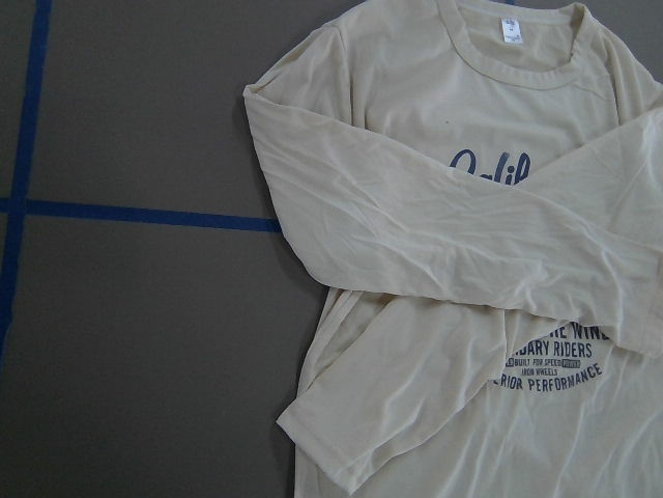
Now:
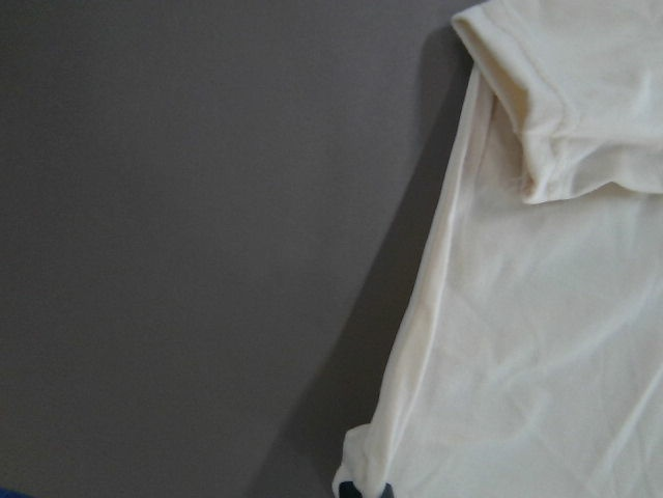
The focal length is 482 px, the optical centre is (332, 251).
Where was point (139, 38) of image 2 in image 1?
out of view
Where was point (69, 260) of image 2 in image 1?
out of view
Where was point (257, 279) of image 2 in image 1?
out of view
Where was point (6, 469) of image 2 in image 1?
out of view
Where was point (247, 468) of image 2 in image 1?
out of view
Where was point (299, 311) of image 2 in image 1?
out of view
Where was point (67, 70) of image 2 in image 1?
out of view
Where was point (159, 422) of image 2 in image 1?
out of view
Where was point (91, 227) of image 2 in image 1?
out of view
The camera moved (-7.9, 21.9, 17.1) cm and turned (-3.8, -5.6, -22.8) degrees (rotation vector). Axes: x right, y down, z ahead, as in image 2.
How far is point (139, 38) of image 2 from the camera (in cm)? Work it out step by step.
In image 1: out of view, so can't triangulate
Depth by eye: about 15.8 cm
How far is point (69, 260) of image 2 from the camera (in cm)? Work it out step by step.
In image 1: out of view, so can't triangulate
Depth by eye: about 15.5 cm
